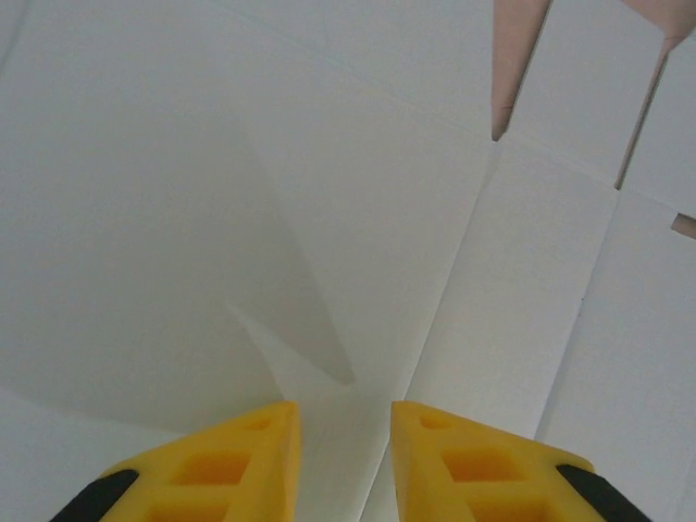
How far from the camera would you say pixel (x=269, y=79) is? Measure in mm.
95 mm
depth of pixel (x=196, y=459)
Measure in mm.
69 mm
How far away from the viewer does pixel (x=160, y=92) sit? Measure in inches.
3.5 in
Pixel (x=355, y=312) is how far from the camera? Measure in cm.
10.1 cm
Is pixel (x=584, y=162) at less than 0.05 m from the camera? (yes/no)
No
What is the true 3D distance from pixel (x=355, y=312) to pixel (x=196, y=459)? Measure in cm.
4.6 cm
